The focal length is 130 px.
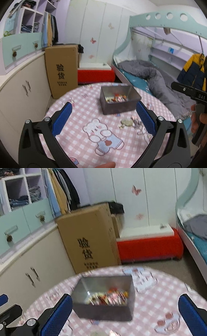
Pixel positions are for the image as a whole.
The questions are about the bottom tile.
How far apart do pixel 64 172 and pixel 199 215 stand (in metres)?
1.689

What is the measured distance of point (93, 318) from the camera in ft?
0.954

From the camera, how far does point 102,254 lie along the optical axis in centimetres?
122.8

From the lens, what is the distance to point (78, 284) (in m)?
0.338

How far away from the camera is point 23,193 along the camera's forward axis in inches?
37.43

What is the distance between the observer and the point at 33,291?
842 millimetres

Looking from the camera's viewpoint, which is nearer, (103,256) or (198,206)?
(103,256)

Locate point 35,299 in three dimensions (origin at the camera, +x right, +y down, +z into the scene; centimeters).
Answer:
(-52.0, 33.8, 84.4)

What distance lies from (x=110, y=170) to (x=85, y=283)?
61.18 inches

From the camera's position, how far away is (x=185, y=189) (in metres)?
1.291

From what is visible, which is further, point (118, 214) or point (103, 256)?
point (118, 214)

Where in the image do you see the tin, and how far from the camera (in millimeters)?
[103,300], 329 millimeters

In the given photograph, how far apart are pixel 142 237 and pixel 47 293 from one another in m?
1.243

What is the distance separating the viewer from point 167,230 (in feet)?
4.563

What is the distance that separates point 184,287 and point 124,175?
5.089ft

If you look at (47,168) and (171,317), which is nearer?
(171,317)

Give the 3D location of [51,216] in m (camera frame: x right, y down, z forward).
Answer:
(-0.540, -0.360, 1.250)

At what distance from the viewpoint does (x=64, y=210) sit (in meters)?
1.319
